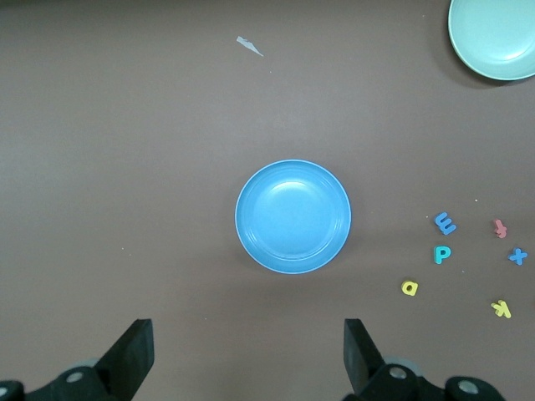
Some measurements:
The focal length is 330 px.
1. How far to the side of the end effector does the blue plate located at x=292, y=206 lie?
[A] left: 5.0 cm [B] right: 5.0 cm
[B]
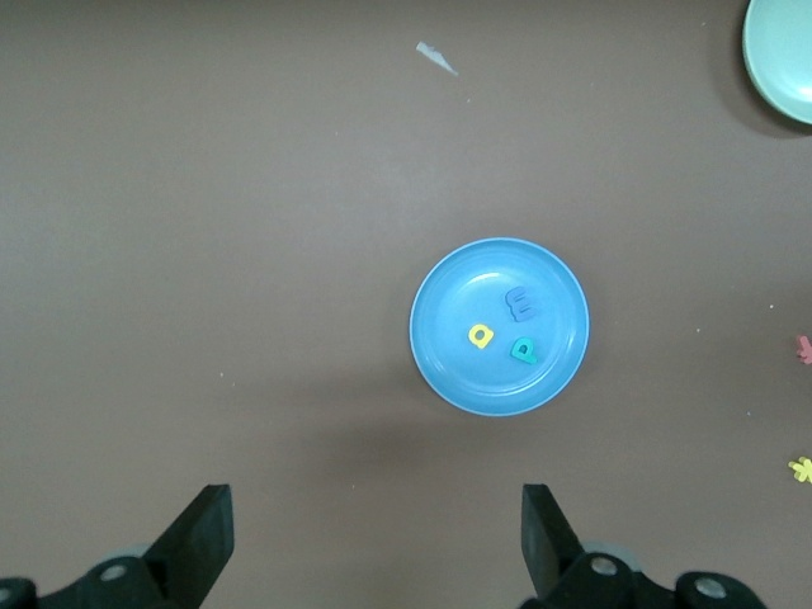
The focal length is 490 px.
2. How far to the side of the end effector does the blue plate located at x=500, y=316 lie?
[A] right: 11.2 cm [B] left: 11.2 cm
[A]
